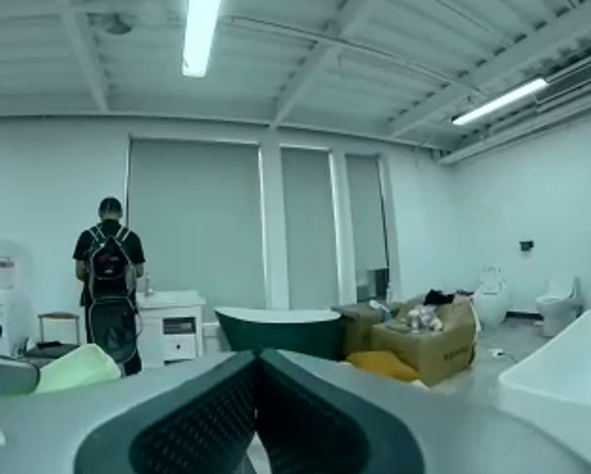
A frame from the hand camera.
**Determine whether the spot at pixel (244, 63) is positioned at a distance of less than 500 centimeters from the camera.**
Yes.

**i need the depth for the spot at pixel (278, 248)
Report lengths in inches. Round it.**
~123 inches.

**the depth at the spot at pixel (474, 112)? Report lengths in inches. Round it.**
~106 inches.

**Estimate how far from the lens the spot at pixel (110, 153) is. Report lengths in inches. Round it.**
~97 inches.

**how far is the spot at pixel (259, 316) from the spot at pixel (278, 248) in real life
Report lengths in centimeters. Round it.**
~78 centimeters.

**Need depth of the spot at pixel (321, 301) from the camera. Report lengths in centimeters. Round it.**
~335 centimeters.

